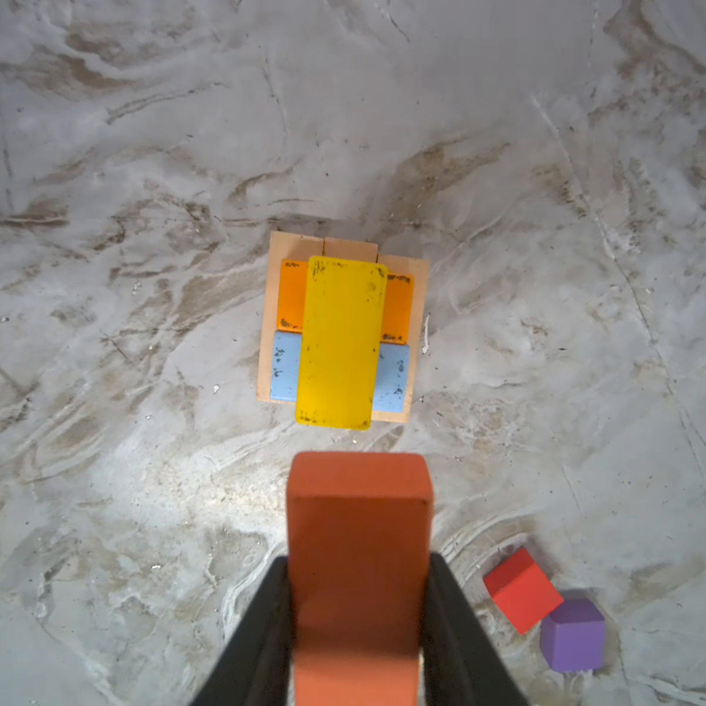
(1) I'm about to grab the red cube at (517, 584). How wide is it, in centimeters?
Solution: 3.0
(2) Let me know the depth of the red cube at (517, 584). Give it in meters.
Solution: 0.216
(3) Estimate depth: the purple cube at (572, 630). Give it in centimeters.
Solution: 22.3
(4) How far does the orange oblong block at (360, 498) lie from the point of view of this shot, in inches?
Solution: 3.1
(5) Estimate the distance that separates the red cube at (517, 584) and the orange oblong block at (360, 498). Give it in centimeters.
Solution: 18.7
